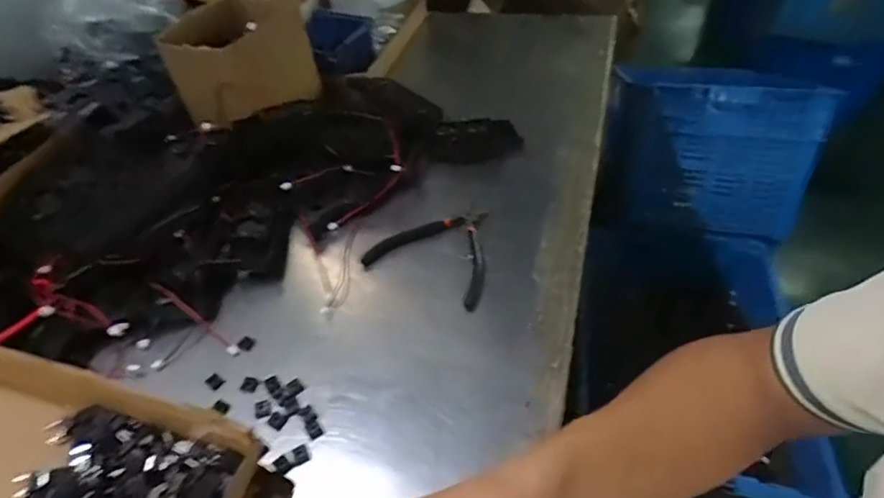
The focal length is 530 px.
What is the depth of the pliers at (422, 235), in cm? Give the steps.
Opposite edges: (360, 262), (485, 262)
Physical size across the view ≈ 12.7 cm
Size in the image = 485 - 360 = 125 px
Distance from the camera = focal length × physical size / size in the image = 530 × 12.7 / 125 = 53.8 cm
